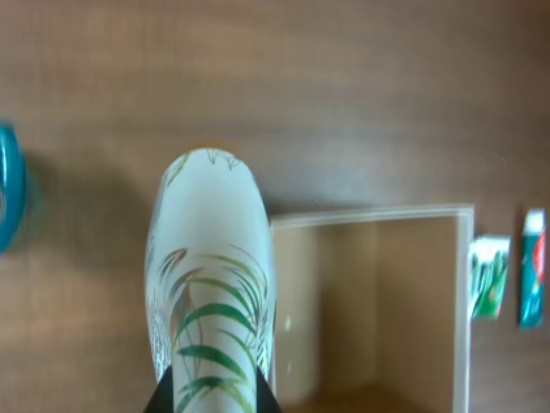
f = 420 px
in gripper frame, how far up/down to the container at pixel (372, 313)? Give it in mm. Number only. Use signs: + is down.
+189
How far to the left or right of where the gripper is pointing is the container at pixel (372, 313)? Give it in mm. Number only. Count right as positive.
+158
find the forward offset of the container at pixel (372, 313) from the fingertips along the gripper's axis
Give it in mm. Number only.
282
